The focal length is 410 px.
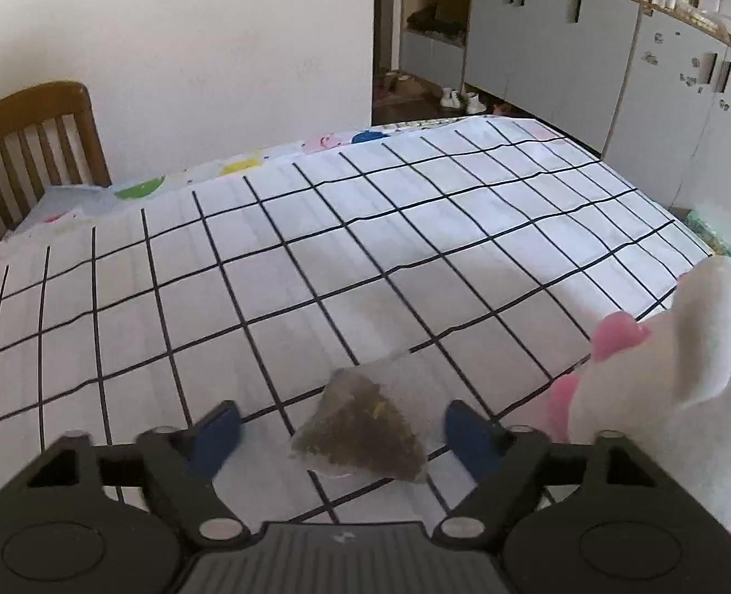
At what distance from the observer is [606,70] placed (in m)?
1.428

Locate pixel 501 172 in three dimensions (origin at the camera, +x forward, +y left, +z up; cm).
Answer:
(30.5, -10.8, 9.9)

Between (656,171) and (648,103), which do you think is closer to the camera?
(648,103)

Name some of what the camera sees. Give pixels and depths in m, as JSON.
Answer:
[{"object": "grid cloth", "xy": [292, 273], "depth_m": 0.217}]

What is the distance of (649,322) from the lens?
112 millimetres

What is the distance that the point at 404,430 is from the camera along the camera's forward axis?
150 mm

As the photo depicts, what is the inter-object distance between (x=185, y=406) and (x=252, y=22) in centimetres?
94.4

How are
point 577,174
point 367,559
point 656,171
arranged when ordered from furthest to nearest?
point 656,171, point 577,174, point 367,559

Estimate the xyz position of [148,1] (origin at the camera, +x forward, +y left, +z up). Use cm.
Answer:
(61.3, 44.5, 63.2)

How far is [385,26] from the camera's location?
7.886ft

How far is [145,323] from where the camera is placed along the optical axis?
0.621 ft

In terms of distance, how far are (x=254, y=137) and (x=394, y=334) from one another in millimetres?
961

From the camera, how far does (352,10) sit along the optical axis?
884mm

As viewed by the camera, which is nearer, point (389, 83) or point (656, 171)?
point (656, 171)

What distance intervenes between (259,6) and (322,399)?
0.961m

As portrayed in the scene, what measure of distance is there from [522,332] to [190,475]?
170 millimetres

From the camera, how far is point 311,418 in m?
0.156

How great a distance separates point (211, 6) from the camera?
70.2cm
